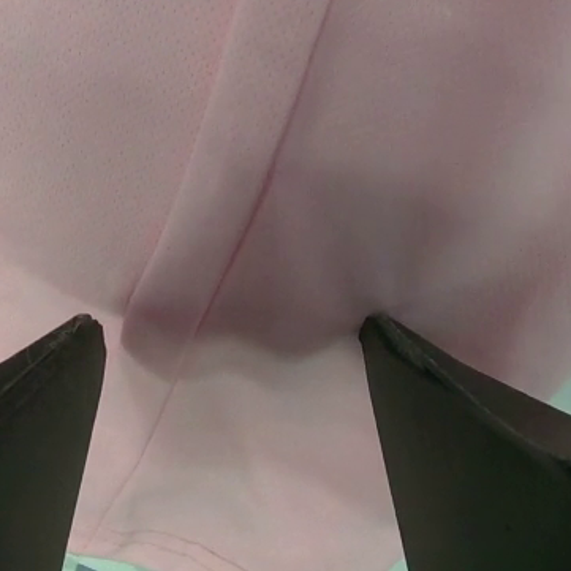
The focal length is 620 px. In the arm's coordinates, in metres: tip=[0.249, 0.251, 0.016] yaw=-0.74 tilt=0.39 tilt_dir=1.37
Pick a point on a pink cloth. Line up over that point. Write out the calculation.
Pink cloth: pixel (230, 111)
Where the gripper would land: (235, 317)
Error right in the image ≈ -0.001 m
Error up in the image ≈ 0.053 m
Image right, in the arm's axes = (cos(yaw), sin(yaw)) = (cos(-0.74), sin(-0.74)) = (0.738, -0.674)
Image up, in the arm's axes = (-sin(yaw), cos(yaw)) = (0.674, 0.738)
Move = error right * image right + error up * image up = -0.001 * (0.738, -0.674) + 0.053 * (0.674, 0.738) = (0.035, 0.040) m
Goal = tip + move = (0.249, 0.251) + (0.035, 0.040) = (0.284, 0.291) m
Length of the move = sqrt(0.035^2 + 0.040^2) = 0.053 m
Lined up already (within 0.02 m)? 0.053 >= 0.02, so no
